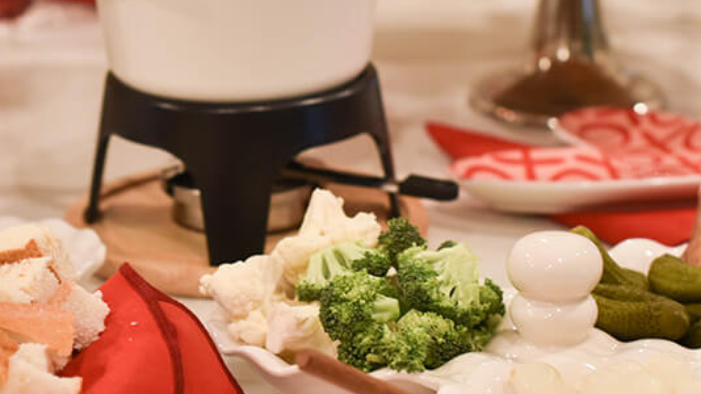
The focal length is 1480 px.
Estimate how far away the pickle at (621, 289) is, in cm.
96.9
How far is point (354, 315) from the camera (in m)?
0.905
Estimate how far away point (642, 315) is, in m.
0.942
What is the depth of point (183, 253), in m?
1.224
